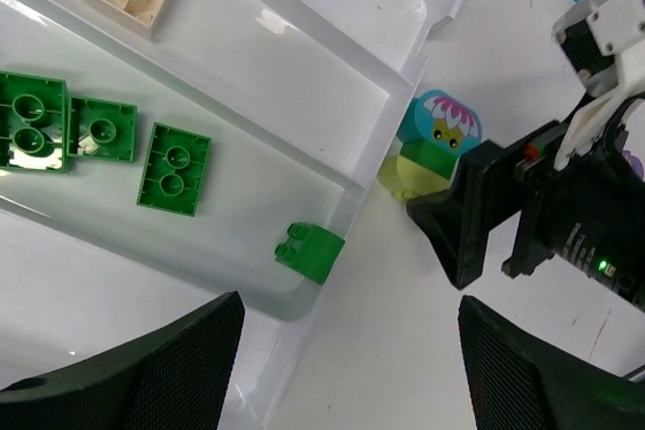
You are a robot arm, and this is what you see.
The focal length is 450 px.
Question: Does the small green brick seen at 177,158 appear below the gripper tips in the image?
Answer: No.

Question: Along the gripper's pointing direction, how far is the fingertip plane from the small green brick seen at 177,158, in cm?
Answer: 12.5 cm.

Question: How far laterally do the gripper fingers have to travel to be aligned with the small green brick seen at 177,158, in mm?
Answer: Maybe 107 mm left.

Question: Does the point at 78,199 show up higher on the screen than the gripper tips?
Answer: Yes.

